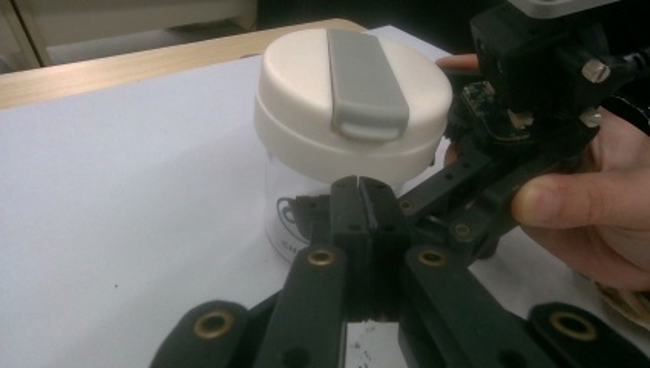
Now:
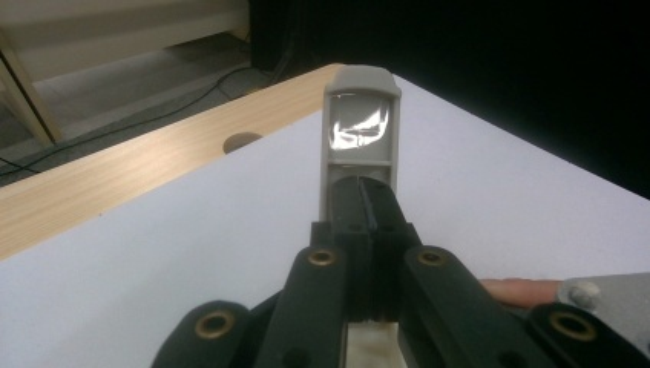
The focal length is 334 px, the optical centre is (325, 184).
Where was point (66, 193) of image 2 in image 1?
[103, 77]
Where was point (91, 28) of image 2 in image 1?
[105, 0]
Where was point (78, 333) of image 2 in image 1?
[123, 146]
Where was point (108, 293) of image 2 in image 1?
[145, 127]
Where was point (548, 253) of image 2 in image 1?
hidden
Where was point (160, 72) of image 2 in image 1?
hidden
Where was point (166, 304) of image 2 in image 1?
[192, 138]
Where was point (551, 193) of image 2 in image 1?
hidden
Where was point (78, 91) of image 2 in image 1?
hidden
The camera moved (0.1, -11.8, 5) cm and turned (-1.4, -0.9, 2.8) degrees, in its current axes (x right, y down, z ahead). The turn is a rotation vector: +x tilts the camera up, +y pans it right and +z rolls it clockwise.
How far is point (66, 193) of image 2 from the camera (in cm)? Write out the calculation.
In image 1: (103, 77)
Lens distortion: small
Without the rotation = (103, 77) rotated by (1.4, 0.9, -2.8) degrees = (104, 80)
Disparity in y = 80 − 193 = -113 px
Pixels from centre = 80 − 184 = -104 px
Depth = (focal length × move down − pixels from centre × move ahead) ÷ disparity = (334 × (-11.8) − (-104) × 5) ÷ (-113) = (-3941.2 − (-520)) ÷ (-113) = -3421.2 ÷ (-113) = 30.3 cm
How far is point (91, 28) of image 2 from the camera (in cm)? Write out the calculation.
In image 1: (105, 0)
Lens distortion: small
Without the rotation = (105, 0) rotated by (1.4, 0.9, -2.8) degrees = (101, 2)
Disparity in y = 2 − 28 = -26 px
Pixels from centre = 2 − 184 = -182 px
Depth = (focal length × move down − pixels from centre × move ahead) ÷ disparity = (334 × (-11.8) − (-182) × 5) ÷ (-26) = (-3941.2 − (-910)) ÷ (-26) = -3031.2 ÷ (-26) = 116.6 cm
